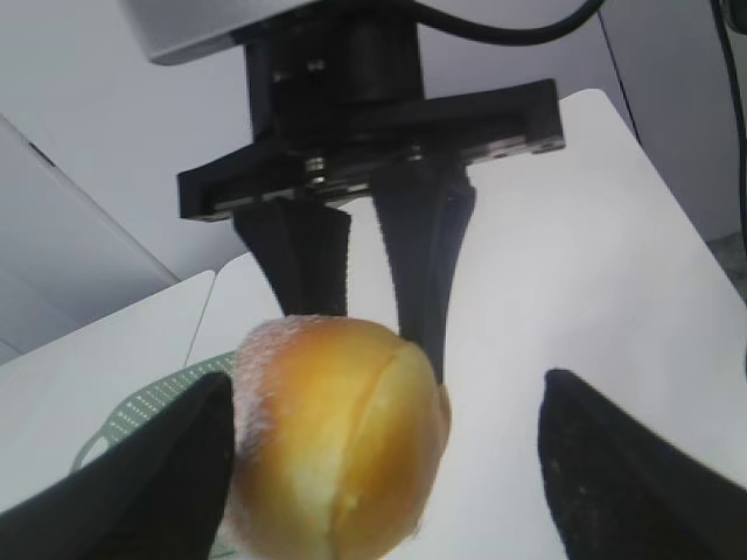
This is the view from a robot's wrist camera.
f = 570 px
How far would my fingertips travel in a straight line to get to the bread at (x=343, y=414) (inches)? 0.6
